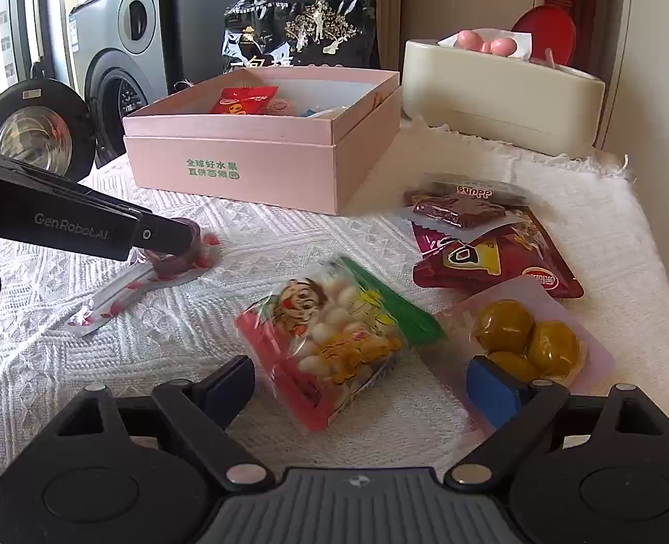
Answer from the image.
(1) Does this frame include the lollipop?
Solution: yes
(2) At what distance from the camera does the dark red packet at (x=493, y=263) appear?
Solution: 0.19 m.
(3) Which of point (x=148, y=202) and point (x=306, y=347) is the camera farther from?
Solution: Point (x=148, y=202) is more distant.
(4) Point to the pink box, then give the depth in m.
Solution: (x=232, y=166), 0.26 m
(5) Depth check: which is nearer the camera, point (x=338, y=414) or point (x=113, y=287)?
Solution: It looks like point (x=338, y=414) is nearer.
